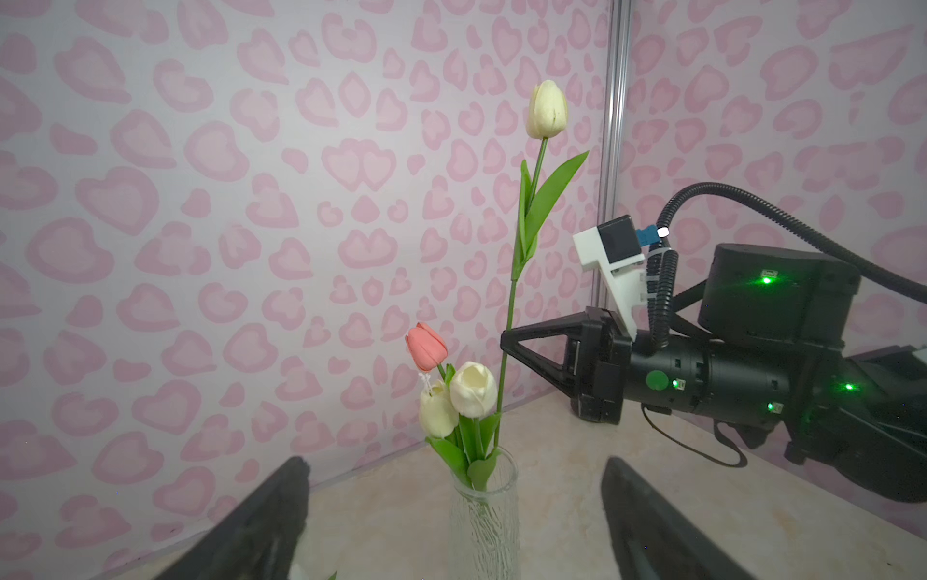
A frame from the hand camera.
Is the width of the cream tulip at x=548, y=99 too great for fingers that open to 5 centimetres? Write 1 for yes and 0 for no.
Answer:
0
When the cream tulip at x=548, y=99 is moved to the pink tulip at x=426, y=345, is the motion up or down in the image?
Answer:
Down
